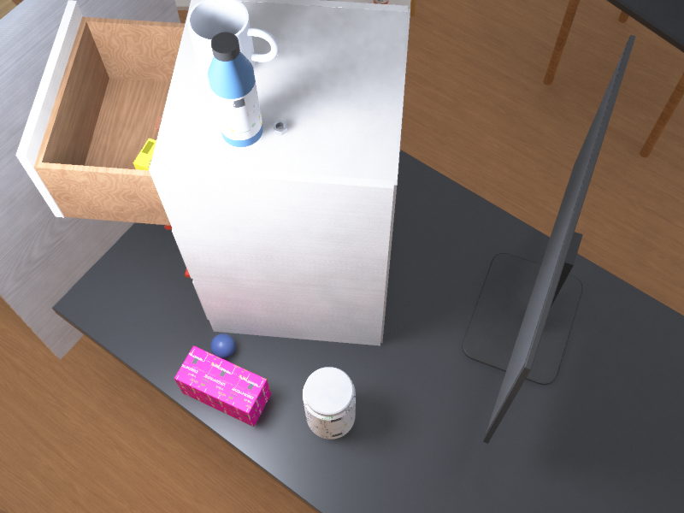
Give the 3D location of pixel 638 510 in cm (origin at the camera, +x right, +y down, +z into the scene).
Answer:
(47.2, 40.5, 129.3)

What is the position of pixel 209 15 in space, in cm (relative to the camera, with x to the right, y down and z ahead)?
(-16.7, -30.5, 102.8)

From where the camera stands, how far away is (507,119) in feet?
8.27

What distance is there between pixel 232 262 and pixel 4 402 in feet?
4.05

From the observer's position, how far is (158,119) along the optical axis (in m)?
1.21

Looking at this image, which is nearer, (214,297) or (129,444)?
(214,297)

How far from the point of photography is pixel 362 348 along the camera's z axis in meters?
1.43

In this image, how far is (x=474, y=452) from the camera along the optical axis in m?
1.34

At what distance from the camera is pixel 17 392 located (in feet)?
6.99

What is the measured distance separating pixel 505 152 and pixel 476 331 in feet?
3.80

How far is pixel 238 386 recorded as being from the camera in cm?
131.2

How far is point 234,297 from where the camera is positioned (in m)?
1.30

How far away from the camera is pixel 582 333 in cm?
143.4

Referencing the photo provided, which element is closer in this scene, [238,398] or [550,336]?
[238,398]

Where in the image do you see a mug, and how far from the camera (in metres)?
(222, 20), 1.041 metres

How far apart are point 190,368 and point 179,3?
1.77m

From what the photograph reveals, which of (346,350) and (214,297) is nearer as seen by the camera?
(214,297)

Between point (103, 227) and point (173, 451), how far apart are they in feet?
1.94

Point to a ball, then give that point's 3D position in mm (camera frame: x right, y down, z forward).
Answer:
(222, 345), at (-204, 152, 1386)
